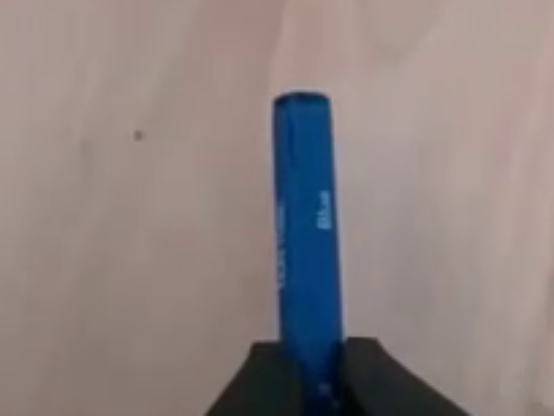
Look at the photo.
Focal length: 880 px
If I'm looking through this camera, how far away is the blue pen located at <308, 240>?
4.0 in

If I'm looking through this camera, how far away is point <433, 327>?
5.0 in

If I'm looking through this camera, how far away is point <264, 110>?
5.2 in

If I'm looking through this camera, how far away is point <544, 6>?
5.3 in

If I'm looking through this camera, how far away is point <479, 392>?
4.9 in

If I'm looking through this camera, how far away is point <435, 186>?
5.1 in

